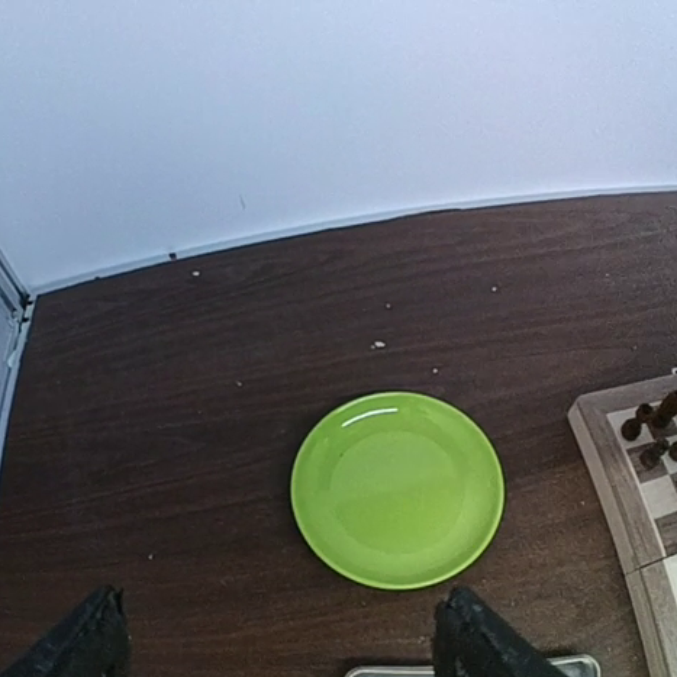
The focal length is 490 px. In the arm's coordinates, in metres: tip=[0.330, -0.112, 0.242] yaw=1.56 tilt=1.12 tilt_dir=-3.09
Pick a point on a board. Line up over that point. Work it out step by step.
Board: at (664, 583)
Going straight down, the gripper lands at: (324, 674)
Offset right in the image ~ 0.237 m
Offset up in the image ~ 0.019 m
Image right, in the arm's axes = (cos(yaw), sin(yaw)) = (cos(1.56), sin(1.56)) = (0.011, 1.000)
Image up, in the arm's axes = (-sin(yaw), cos(yaw)) = (-1.000, 0.011)
Move = offset right * image right + offset up * image up = 0.237 * (0.011, 1.000) + 0.019 * (-1.000, 0.011) = (-0.016, 0.237) m
Goal = tip + move = (0.330, -0.112) + (-0.016, 0.237) = (0.314, 0.125) m
Length of the move = sqrt((-0.016)**2 + 0.237**2) = 0.238 m
Lined up already (within 0.02 m)? 0.238 >= 0.02, so no
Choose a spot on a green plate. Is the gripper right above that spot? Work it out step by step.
Green plate: at (397, 489)
Going straight down, the gripper lands at: (324, 674)
Offset right in the image ~ 0.057 m
Offset up in the image ~ 0.125 m
Image right, in the arm's axes = (cos(yaw), sin(yaw)) = (cos(1.56), sin(1.56)) = (0.011, 1.000)
Image up, in the arm's axes = (-sin(yaw), cos(yaw)) = (-1.000, 0.011)
Move = offset right * image right + offset up * image up = 0.057 * (0.011, 1.000) + 0.125 * (-1.000, 0.011) = (-0.124, 0.058) m
Goal = tip + move = (0.330, -0.112) + (-0.124, 0.058) = (0.206, -0.054) m
Length of the move = sqrt((-0.124)**2 + 0.058**2) = 0.137 m
Lined up (within 0.02 m)? 0.137 >= 0.02, so no
